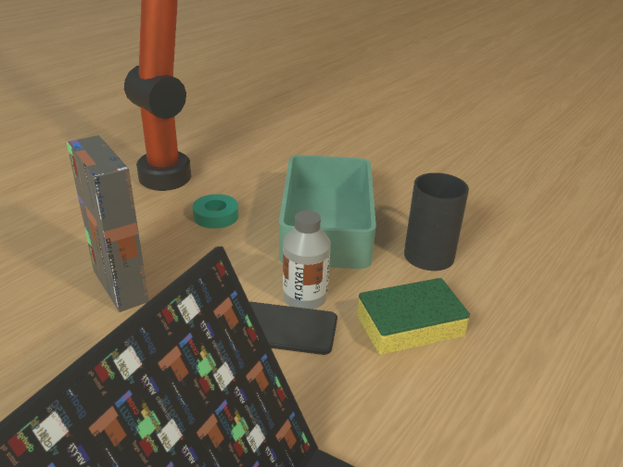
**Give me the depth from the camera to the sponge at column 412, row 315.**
About 69.2 centimeters from the camera.

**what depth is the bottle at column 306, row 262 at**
About 70.7 centimeters.

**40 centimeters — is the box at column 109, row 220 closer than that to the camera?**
no

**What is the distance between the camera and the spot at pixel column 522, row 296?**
Looks like 78.2 centimeters.

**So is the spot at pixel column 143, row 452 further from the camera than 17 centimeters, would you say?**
yes

